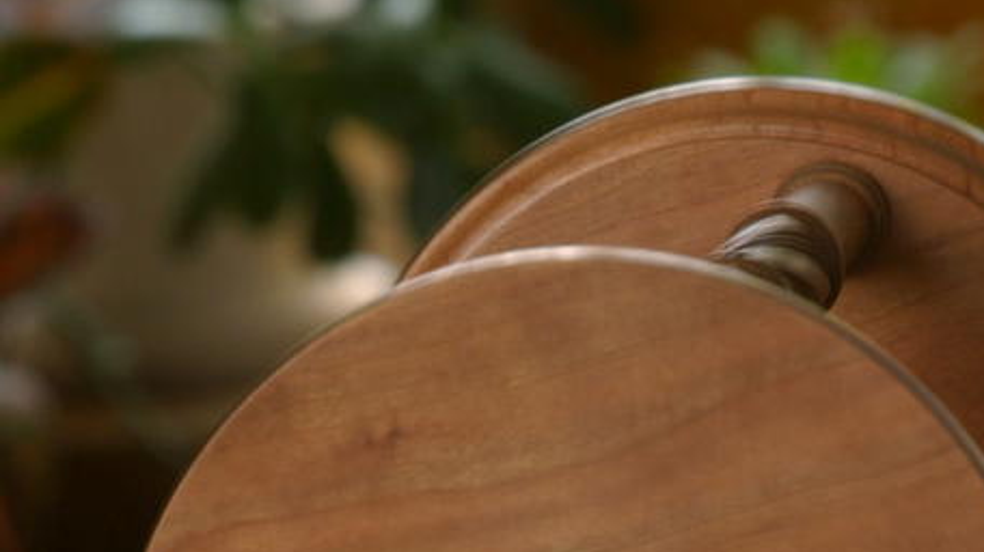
Q: Camera-to-turned wooden spindle range (cm)? Digits only.
A: 35.3
Q: distance pixel (596, 309) and the turned wooden spindle near (812, 231)
Measure in cm. Digits only.
A: 5.0
Q: So how far is pixel (803, 440) from pixel (497, 490) (cm)? Digits only.
A: 3.7
Q: In this picture, how far from the camera is pixel (803, 440) (cm)? Digits only.
A: 31.2
Q: Give me the depth of pixel (497, 490). Measure in cm. Digits only.
A: 31.9
Q: Estimate the distance from the camera to pixel (646, 337). Measure in cm. Digits only.
A: 31.3
Q: In this picture, how far from the camera is pixel (596, 309) (cm)? Digits only.
A: 31.4
